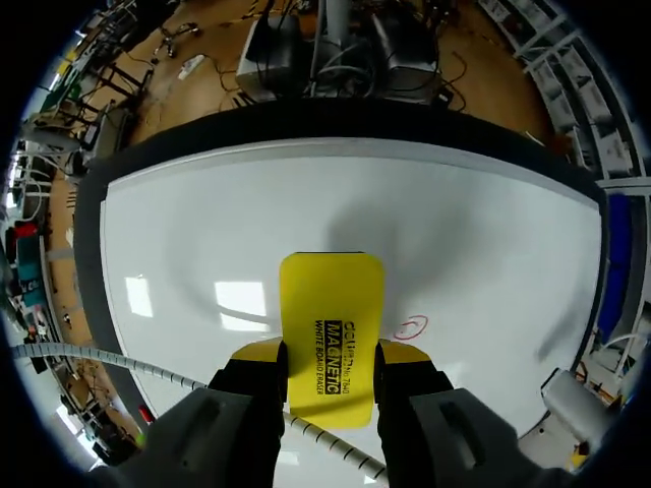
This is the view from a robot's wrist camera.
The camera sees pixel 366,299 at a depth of 3.8 inches.
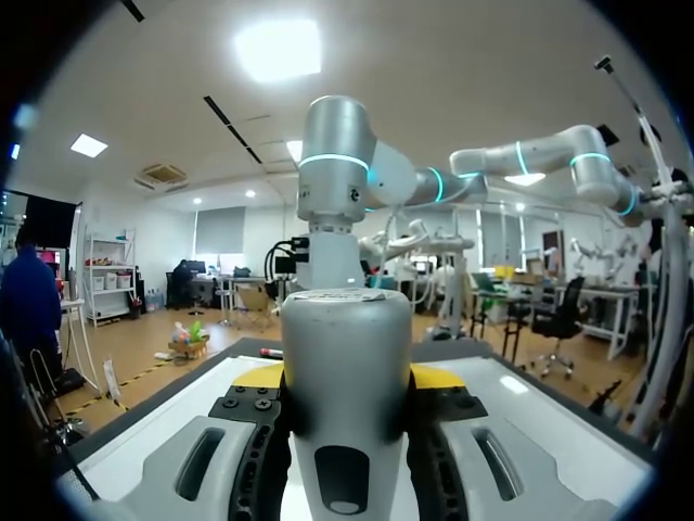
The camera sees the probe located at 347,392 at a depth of 2.8 inches.
